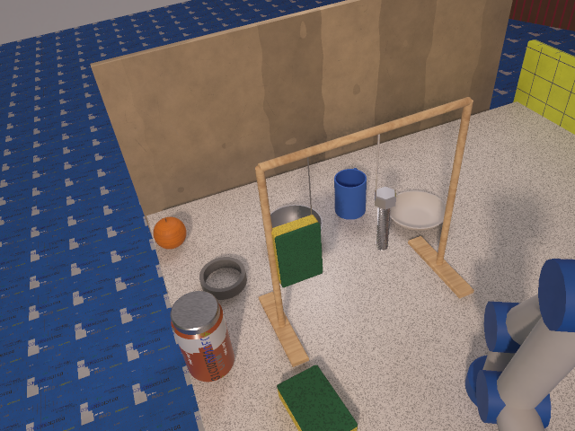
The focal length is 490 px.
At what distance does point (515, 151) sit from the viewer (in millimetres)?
1219

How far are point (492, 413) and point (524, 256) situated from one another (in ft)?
1.385

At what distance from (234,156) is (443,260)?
59.8 cm

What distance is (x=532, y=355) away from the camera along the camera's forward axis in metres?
0.532

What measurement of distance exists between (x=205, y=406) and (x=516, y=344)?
46.5 cm

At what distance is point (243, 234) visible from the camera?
1.069 metres

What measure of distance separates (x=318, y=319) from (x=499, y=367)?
307 millimetres

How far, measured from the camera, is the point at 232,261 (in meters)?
0.980

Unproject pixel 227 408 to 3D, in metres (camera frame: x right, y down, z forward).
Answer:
(-0.096, 0.306, 0.767)

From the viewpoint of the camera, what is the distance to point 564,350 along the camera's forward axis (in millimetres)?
490

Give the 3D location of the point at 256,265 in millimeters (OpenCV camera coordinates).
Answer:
(-65, 103, 996)

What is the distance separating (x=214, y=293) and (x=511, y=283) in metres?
0.550

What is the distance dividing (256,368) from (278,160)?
0.377 metres

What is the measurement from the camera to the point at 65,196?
2.472 m

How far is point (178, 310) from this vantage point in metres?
0.737

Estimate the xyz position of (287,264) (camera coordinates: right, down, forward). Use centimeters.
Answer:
(0.0, 7.5, 74.1)

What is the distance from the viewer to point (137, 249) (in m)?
2.126

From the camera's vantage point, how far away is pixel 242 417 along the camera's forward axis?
2.476 ft
